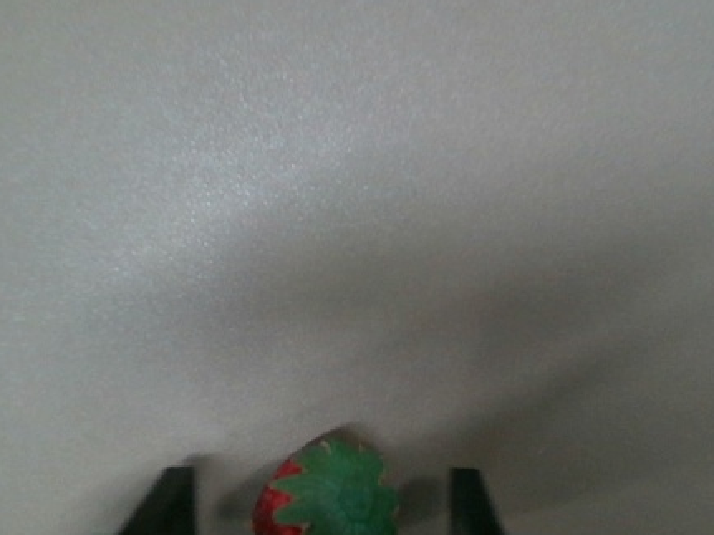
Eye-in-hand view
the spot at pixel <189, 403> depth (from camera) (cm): 16.1
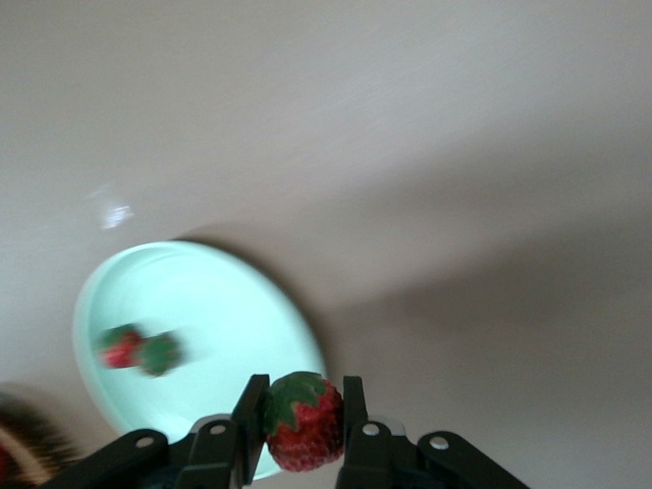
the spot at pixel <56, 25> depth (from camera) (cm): 27.1
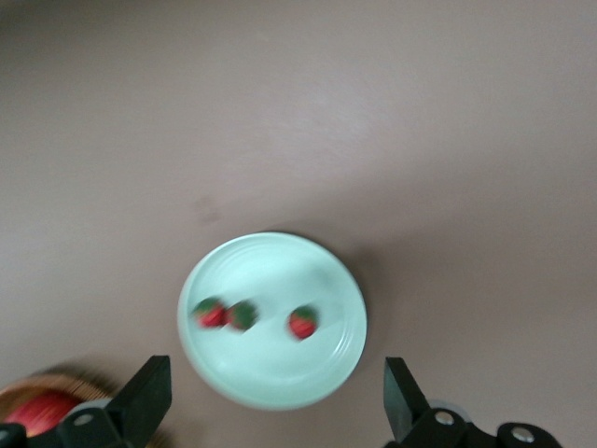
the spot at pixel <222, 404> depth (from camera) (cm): 43.1
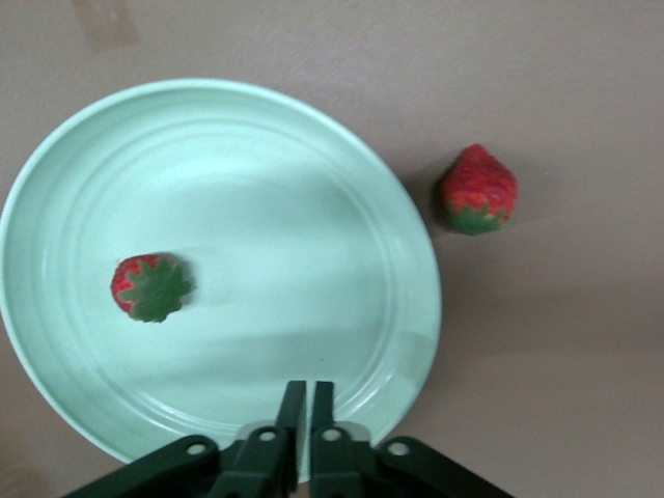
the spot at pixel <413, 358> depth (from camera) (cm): 18.9
